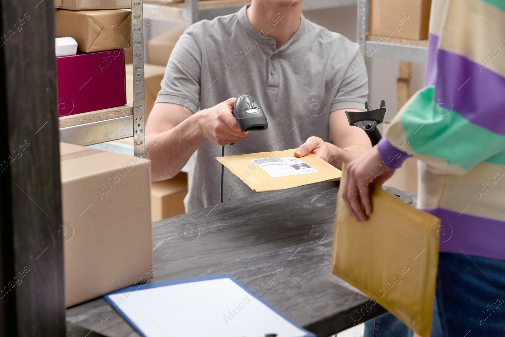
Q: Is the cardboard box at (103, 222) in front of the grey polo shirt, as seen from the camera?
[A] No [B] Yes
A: B
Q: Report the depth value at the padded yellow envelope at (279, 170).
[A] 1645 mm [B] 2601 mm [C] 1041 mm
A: A
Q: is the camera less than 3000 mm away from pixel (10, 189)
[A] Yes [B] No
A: A
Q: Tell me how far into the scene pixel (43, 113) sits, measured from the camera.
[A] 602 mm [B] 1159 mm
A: B
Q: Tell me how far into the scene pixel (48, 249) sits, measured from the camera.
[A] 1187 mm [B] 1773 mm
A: A
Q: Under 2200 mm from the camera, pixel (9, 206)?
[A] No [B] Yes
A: B
